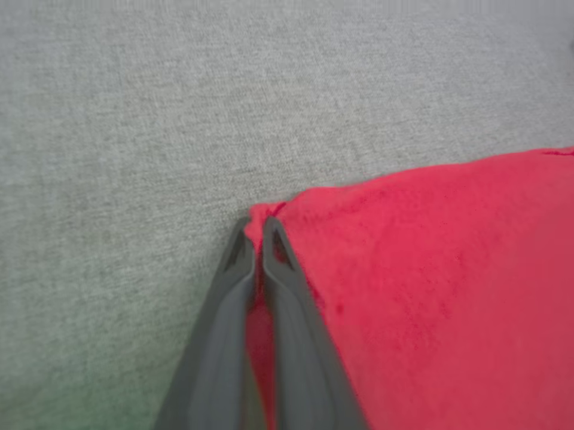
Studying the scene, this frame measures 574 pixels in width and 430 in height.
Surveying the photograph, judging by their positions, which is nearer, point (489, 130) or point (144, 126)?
point (144, 126)

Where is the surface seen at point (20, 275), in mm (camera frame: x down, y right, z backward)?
(18, -77, -78)

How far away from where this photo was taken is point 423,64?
0.15 meters

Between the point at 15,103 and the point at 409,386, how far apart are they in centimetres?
16.6

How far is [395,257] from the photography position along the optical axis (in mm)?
114

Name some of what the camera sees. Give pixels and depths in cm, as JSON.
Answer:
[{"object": "red cloth", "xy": [452, 269], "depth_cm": 11.9}]

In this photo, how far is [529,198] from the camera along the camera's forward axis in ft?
0.47

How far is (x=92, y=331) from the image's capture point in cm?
8.0

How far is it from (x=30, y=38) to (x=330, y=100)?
0.12m

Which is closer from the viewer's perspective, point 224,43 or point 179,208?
point 179,208

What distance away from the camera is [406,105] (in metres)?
0.14

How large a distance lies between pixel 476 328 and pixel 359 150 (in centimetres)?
8.1

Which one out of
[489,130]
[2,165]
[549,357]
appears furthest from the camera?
[489,130]

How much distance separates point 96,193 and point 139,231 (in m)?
0.02

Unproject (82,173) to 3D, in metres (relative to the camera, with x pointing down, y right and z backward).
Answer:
(-0.014, -0.067, -0.090)

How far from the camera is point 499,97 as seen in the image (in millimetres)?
155

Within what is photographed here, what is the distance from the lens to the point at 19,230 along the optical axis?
3.19 inches

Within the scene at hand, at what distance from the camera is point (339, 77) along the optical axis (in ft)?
0.43
